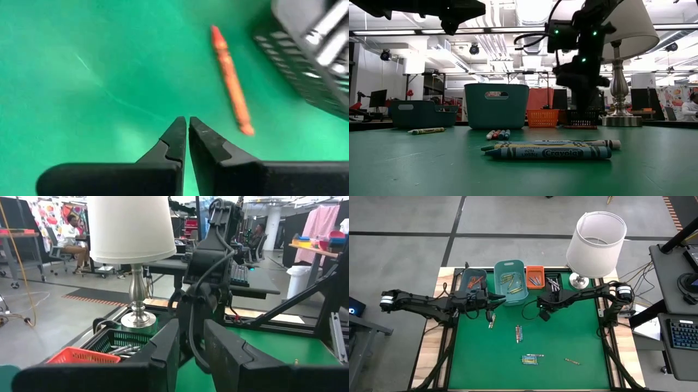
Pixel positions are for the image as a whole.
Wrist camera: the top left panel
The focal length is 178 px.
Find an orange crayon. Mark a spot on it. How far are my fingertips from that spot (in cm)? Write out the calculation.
Where the fingertips would meet: pixel (190, 126), depth ≈ 10.9 cm
Orange crayon: pixel (231, 80), depth ≈ 14.3 cm
Ahead = object depth - fingertip depth = 14.3 - 10.9 = 3.4 cm
Right of the fingertips ≈ 3.6 cm
Down from the fingertips ≈ -3.1 cm
Straight-line distance = sqrt(ahead^2 + right^2 + down^2) = sqrt(3.4^2 + 3.6^2 + (-3.1)^2) = 5.8 cm
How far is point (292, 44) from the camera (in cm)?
10.3
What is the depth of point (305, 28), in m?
0.15
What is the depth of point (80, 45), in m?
0.13
